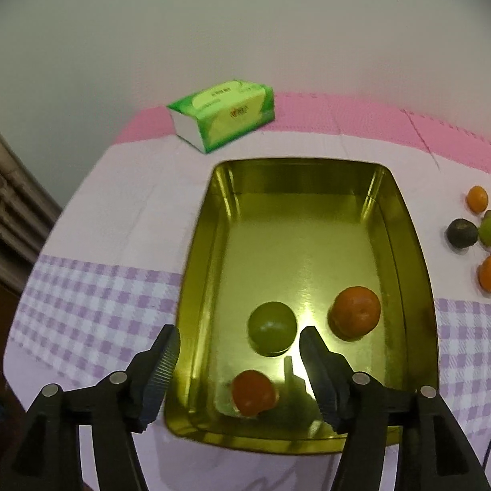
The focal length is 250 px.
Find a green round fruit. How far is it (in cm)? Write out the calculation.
Position in the image: (271, 323)
Endpoints: (248, 333), (297, 324)
Apparent span = √((297 - 248)² + (333 - 324)²) = 50 px
Actual span ≈ 3.4 cm
Distance = focal length × actual span / apparent span = 250 × 3.4 / 50 = 17.0 cm
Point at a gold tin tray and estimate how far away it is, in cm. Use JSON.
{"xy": [291, 231], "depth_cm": 22.8}
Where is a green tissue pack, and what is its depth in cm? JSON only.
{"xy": [211, 117], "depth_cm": 27.4}
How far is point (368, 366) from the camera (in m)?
0.16
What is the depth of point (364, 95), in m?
0.34
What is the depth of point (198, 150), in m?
0.32
